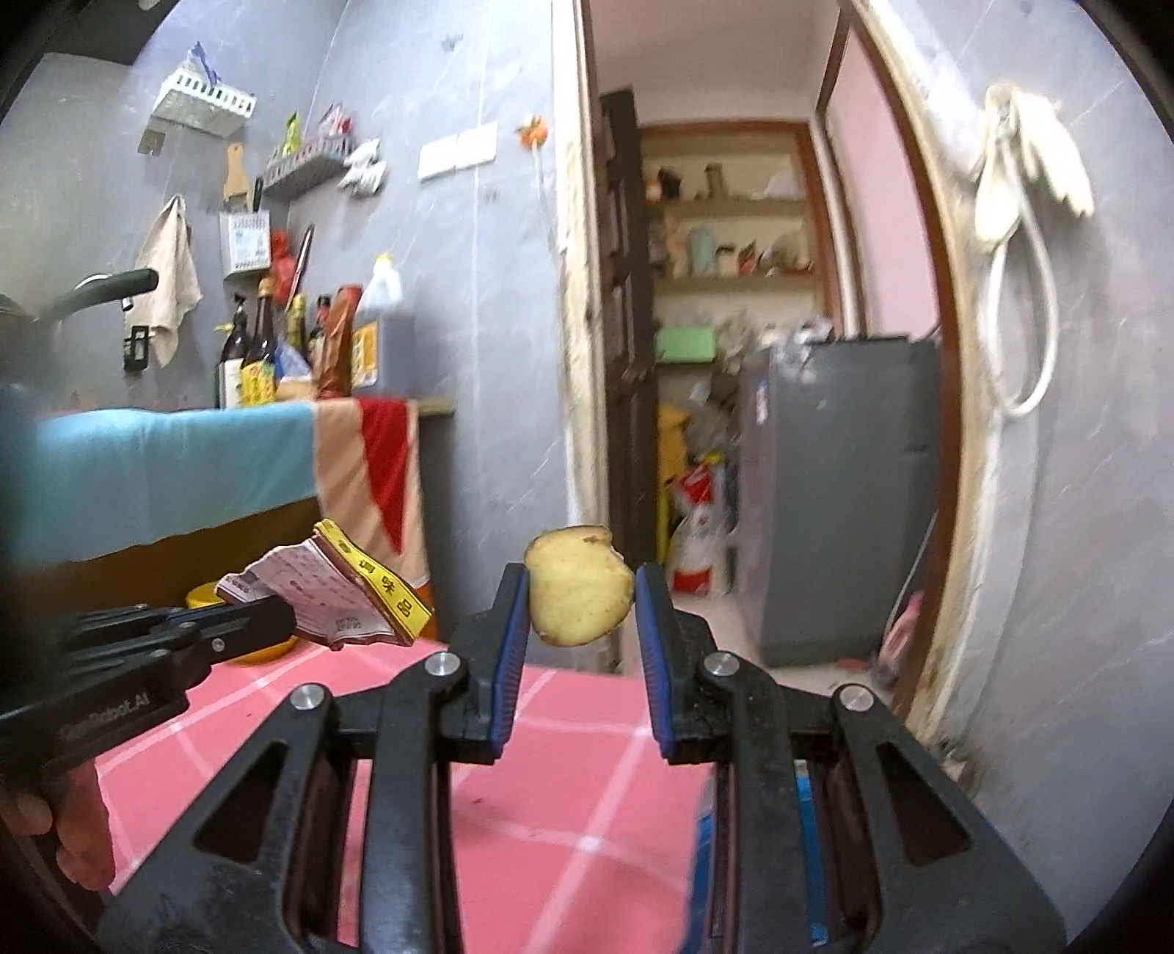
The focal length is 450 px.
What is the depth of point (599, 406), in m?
0.723
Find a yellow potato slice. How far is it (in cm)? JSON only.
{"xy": [580, 584], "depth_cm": 11.1}
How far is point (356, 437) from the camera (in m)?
0.523
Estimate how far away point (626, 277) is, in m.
1.427
